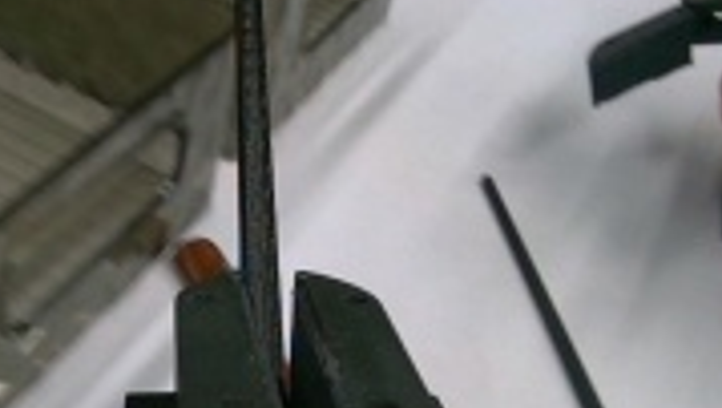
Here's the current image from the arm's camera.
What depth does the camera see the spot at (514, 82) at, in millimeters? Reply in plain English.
The camera is separated from the spot at (514, 82) by 429 mm.

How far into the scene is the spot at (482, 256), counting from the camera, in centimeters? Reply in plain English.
From the lens, the spot at (482, 256) is about 33.4 cm away.

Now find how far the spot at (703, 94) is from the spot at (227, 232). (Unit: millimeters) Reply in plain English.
The direct distance between the spot at (227, 232) and the spot at (703, 94) works out to 258 mm.

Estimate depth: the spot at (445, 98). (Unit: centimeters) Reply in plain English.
The distance from the camera to the spot at (445, 98) is 40.5 cm.

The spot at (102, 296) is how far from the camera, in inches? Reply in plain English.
From the viewpoint of this photo, the spot at (102, 296) is 10.2 in away.

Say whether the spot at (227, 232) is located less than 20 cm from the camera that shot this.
Nope

